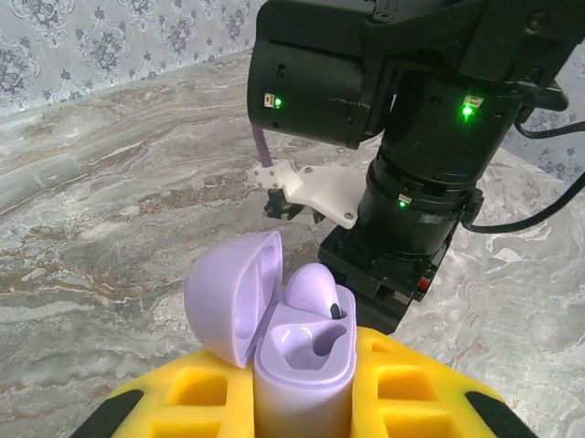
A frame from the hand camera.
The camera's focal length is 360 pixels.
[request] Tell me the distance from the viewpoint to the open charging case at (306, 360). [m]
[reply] 0.078 metres.
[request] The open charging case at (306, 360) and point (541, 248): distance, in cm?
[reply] I get 45.0 centimetres.
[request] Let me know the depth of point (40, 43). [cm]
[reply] I'd say 40.9 centimetres.
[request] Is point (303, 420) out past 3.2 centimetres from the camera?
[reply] Yes
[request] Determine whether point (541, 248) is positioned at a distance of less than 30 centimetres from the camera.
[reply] No
